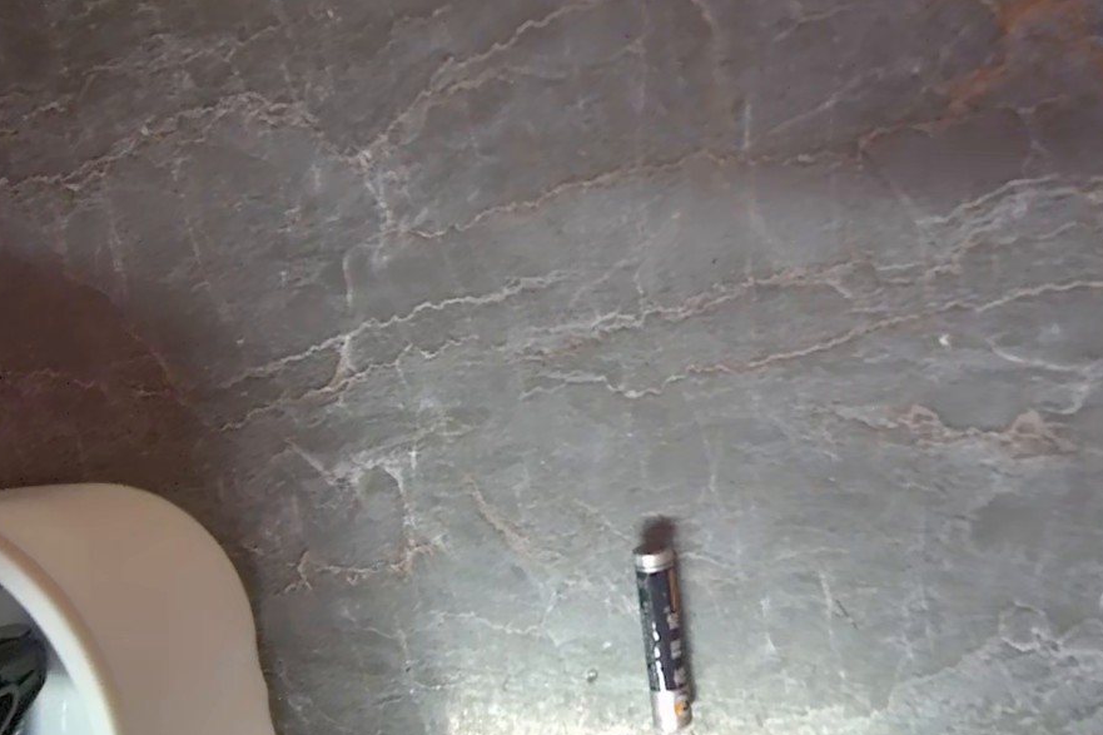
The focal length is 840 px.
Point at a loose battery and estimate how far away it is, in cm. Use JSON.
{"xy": [660, 642], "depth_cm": 20.3}
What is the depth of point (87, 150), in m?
0.23
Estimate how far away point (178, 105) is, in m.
0.22
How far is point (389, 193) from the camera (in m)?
0.21
